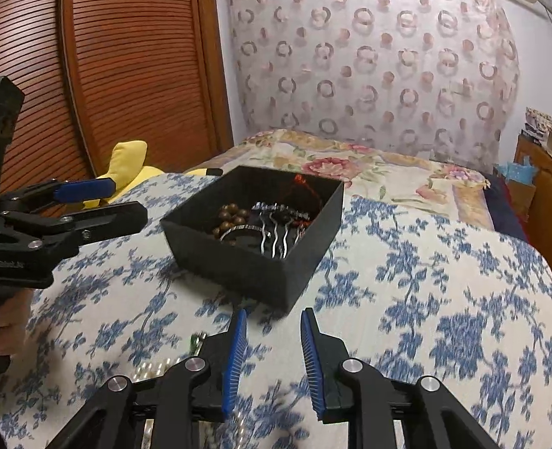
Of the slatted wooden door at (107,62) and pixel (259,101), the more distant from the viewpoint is pixel (259,101).
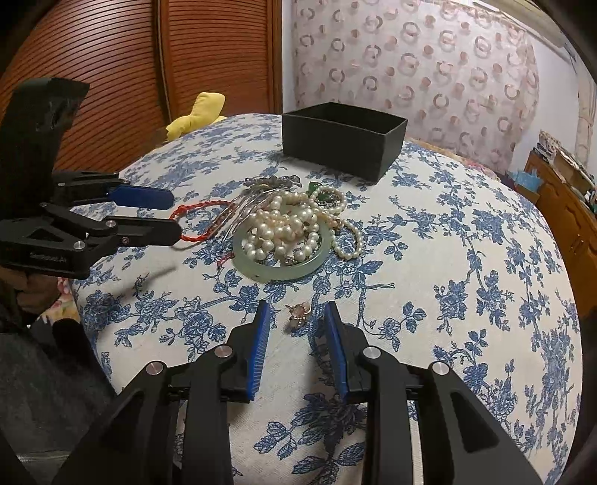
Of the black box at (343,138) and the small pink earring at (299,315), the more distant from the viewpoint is the black box.
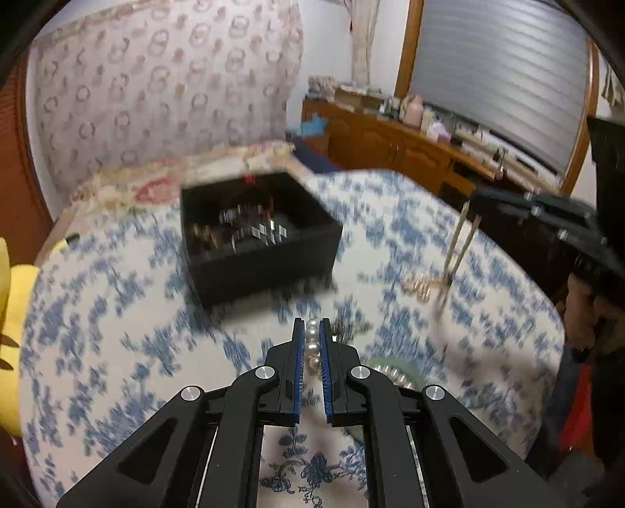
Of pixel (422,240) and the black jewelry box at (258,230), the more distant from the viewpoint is pixel (422,240).
